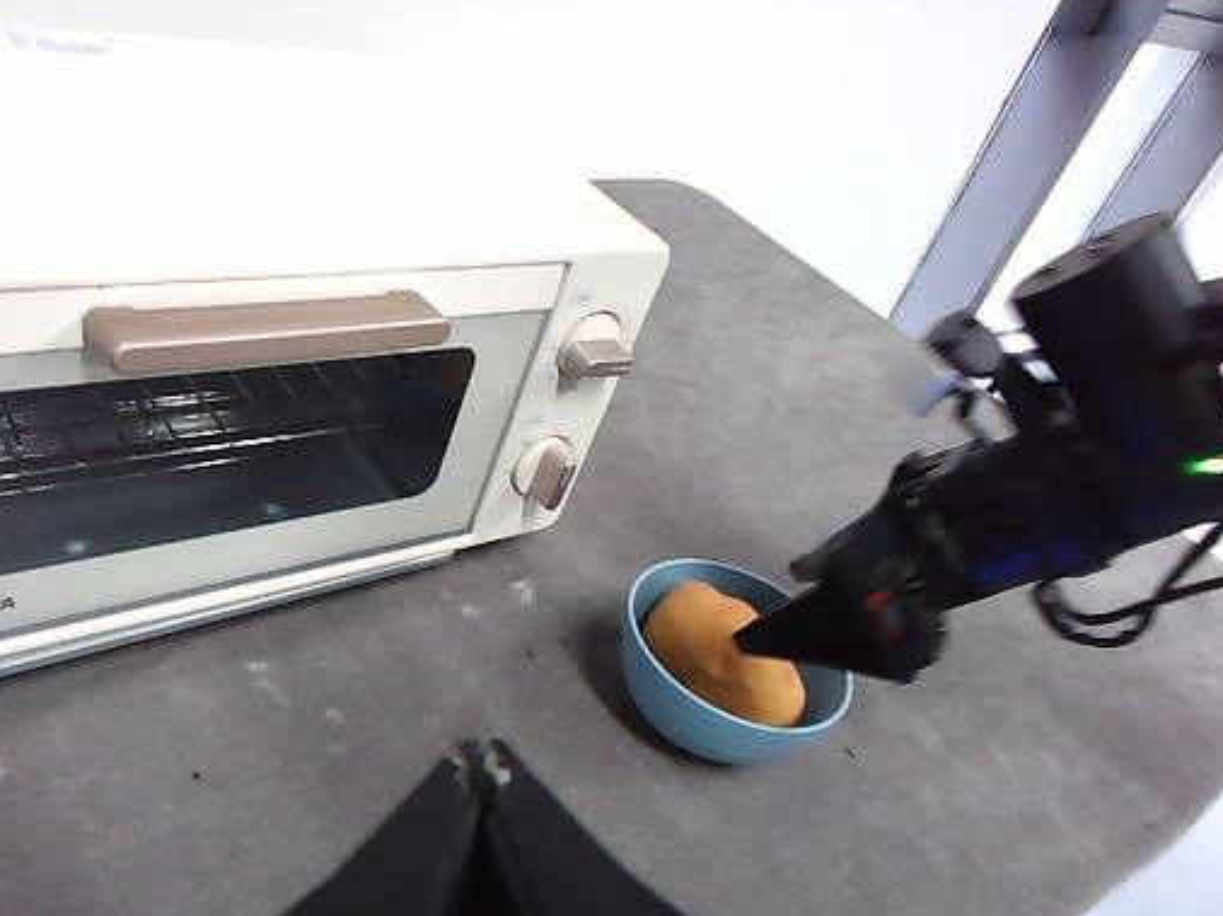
Q: Which side of the frame should the arm head for if it wants to avoid the beige handle: left or right?
A: right
Q: Which image direction, right or left, takes a centred tool away from the beige handle?
A: right
